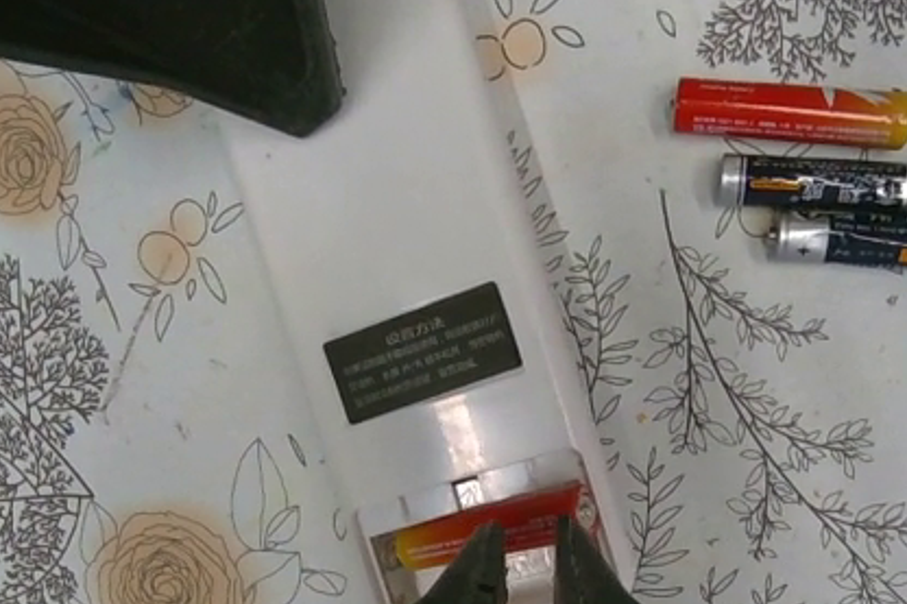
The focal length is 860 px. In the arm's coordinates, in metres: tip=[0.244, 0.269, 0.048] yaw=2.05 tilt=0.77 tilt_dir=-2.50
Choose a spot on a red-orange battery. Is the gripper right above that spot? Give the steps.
Red-orange battery: at (714, 107)
Going straight down, the gripper lands at: (543, 523)
Error right in the image ≈ 0.030 m
Error up in the image ≈ 0.078 m
Image right, in the arm's axes = (cos(yaw), sin(yaw)) = (cos(2.05), sin(2.05)) = (-0.461, 0.887)
Image up, in the arm's axes = (-sin(yaw), cos(yaw)) = (-0.887, -0.461)
Move = error right * image right + error up * image up = 0.030 * (-0.461, 0.887) + 0.078 * (-0.887, -0.461) = (-0.083, -0.009) m
New position = tip + move = (0.244, 0.269) + (-0.083, -0.009) = (0.161, 0.260) m
Distance to move = sqrt((-0.083)^2 + (-0.009)^2) = 0.083 m
Lined up (within 0.02 m)? 0.083 >= 0.02, so no
